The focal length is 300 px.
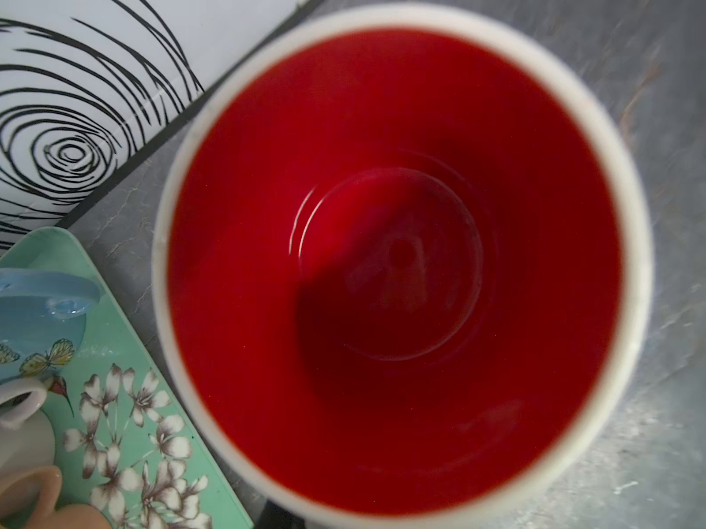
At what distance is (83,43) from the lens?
242 millimetres

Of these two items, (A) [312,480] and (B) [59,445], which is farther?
(B) [59,445]

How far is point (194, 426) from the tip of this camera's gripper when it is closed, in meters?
0.20

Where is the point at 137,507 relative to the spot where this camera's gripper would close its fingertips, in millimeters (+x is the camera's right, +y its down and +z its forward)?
(-166, 128, 130)

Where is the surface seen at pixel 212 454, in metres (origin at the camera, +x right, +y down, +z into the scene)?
(-0.113, 0.142, 0.229)

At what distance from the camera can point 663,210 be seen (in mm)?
246

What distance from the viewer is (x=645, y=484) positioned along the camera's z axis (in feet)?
0.68

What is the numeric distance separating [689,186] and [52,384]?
21.91 inches

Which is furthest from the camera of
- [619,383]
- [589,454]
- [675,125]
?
[675,125]

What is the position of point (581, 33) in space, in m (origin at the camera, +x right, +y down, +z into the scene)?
(0.208, -0.198, 0.285)

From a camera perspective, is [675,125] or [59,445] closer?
[59,445]

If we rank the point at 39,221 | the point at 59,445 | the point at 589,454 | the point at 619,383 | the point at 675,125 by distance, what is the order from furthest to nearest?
1. the point at 39,221
2. the point at 675,125
3. the point at 59,445
4. the point at 589,454
5. the point at 619,383

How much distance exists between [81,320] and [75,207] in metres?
0.13

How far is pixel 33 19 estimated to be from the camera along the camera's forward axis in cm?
21.6

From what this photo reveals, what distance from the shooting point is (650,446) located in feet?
0.70

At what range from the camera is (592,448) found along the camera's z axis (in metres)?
0.21

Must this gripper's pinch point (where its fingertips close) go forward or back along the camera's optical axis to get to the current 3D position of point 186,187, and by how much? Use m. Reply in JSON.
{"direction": "back", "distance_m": 0.032}

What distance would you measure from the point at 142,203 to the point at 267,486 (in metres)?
0.32

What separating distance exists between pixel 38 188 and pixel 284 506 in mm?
400

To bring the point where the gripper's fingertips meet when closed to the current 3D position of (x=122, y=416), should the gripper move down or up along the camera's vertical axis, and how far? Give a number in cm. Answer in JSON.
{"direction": "down", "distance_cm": 6.9}

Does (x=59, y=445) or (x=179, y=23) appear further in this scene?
(x=179, y=23)

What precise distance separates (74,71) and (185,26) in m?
0.10

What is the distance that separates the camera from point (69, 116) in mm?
267

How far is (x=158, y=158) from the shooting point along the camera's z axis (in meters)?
0.30

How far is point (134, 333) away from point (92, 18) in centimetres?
25.0

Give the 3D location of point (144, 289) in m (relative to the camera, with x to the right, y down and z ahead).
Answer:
(-0.196, 0.022, 0.267)

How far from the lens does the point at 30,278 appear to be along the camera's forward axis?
189mm
